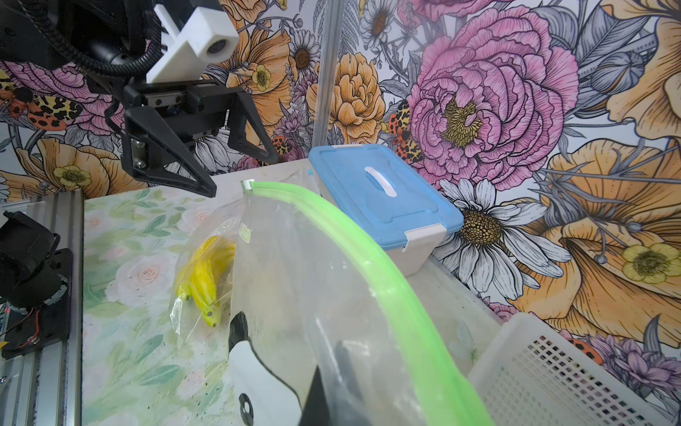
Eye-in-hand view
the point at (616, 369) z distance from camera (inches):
17.0
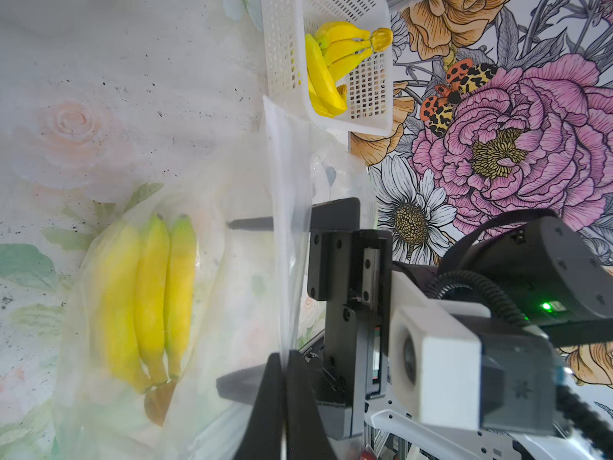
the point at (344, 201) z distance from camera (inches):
6.6
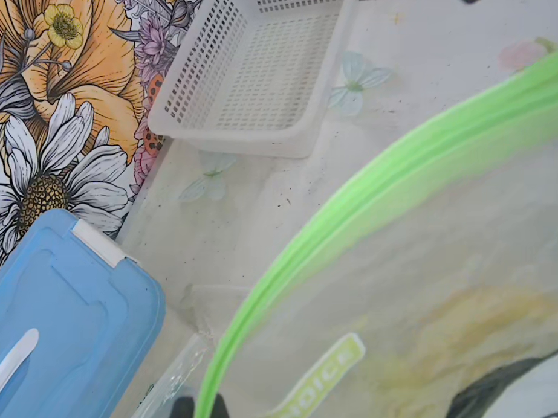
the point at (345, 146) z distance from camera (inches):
22.8
